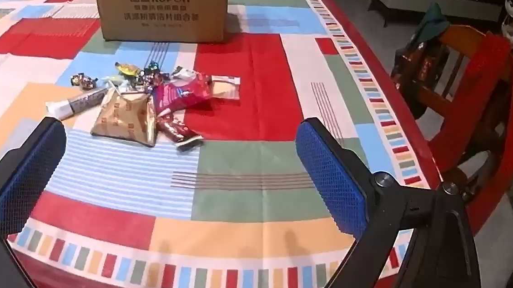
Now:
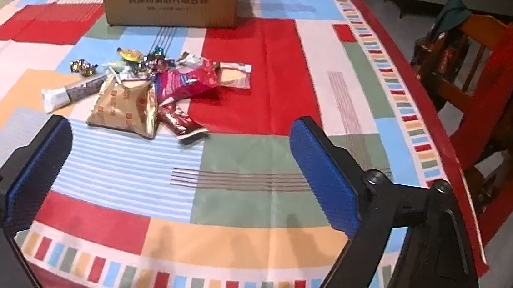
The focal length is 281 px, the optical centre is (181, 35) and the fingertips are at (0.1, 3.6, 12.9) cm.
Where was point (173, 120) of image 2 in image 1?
[171, 129]
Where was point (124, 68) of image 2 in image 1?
[122, 82]
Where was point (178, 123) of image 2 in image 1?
[176, 132]
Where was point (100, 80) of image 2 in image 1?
[101, 93]
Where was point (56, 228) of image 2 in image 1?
[66, 230]
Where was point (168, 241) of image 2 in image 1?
[173, 237]
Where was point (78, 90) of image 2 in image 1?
[81, 102]
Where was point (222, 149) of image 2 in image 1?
[216, 154]
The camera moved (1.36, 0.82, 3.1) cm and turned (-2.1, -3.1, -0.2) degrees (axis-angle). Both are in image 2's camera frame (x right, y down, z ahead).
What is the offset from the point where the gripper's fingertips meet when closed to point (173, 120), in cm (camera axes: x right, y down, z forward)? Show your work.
Match in image 1: (171, 129)
Lens distortion: small
With the camera's turn undone = (171, 129) rotated by (2.1, 3.1, 0.2) degrees = (186, 118)
Parallax in x = 186 - 173 = 13 px
Pixels from centre = 186 - 181 = 5 px
Depth = (focal length * move right - pixels from centre * move ahead) / parallax = (281 * 1.36 - 5 * 3.1) / 13 = (382.16 - 15.5) / 13 = 366.66 / 13 = 28.2 cm
Right of the camera ≈ -0.8 cm
Down from the camera ≈ 8.9 cm
From the fingertips = (right, down, depth) - fingertips = (-0.8, 8.9, 28.2) - (0.1, 3.6, 12.9) = (-0.9, 5.3, 15.3) cm
Between the fingers? no
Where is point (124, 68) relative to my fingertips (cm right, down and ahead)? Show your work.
Match in image 1: (122, 82)
Lens distortion: small
With the camera's turn undone = (122, 82) rotated by (2.1, 3.1, 0.2) degrees = (138, 71)
Parallax in x = 138 - 124 = 14 px
Pixels from centre = 138 - 181 = -43 px
Depth = (focal length * move right - pixels from centre * move ahead) / parallax = (281 * 1.36 - (-43) * 3.1) / 14 = (382.16 - (-133.3)) / 14 = 515.46 / 14 = 36.8 cm
Right of the camera ≈ -7.6 cm
Down from the camera ≈ 4.5 cm
From the fingertips = (right, down, depth) - fingertips = (-7.6, 4.5, 36.8) - (0.1, 3.6, 12.9) = (-7.7, 0.9, 23.9) cm
Between the fingers? no
